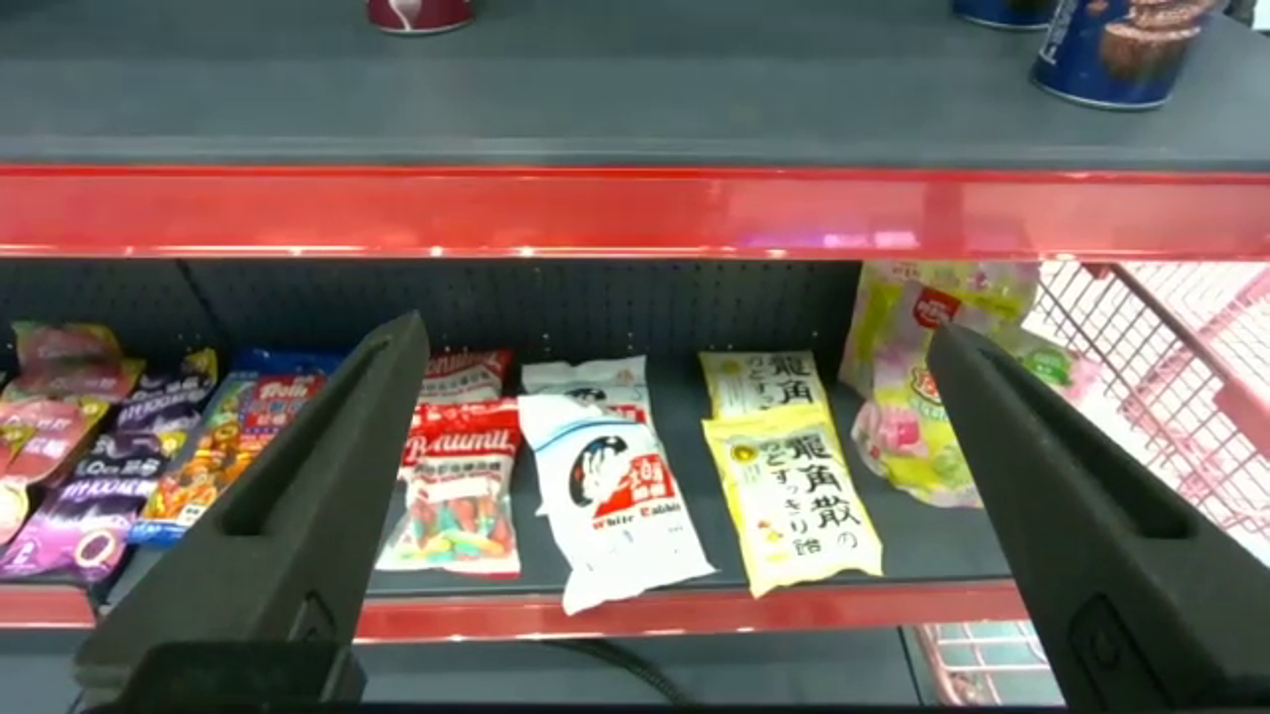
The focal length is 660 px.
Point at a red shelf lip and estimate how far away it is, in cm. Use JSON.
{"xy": [82, 211], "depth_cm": 28.1}
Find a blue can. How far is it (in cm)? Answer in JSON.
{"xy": [1118, 40], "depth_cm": 30.8}
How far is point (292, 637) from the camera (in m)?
0.076
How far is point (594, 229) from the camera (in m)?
0.284
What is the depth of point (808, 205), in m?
0.282
